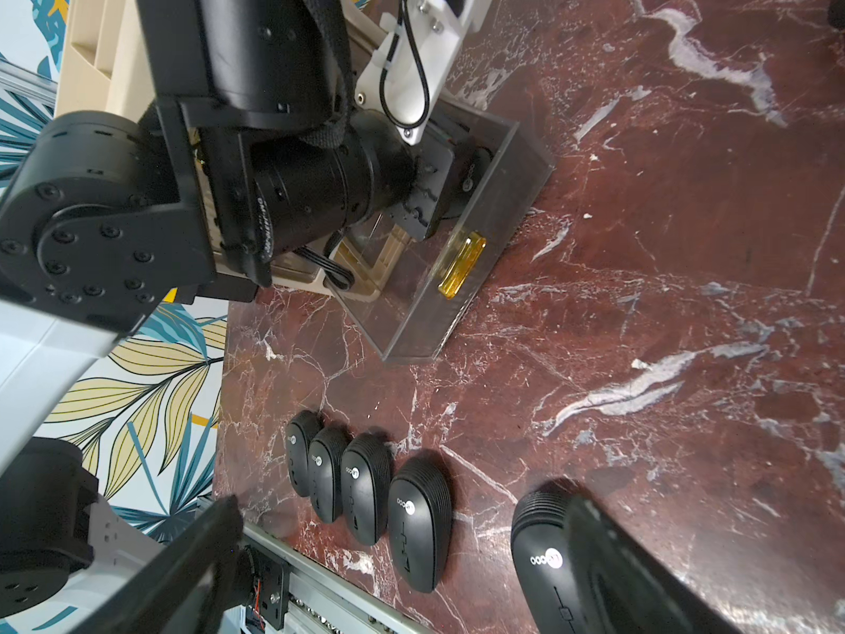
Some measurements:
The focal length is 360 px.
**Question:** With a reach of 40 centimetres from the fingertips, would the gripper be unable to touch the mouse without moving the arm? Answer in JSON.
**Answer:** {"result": false}

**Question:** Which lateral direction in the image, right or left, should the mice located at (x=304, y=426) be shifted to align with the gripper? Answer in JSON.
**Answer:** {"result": "right"}

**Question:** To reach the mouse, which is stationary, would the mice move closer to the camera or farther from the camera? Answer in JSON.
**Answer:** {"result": "closer"}

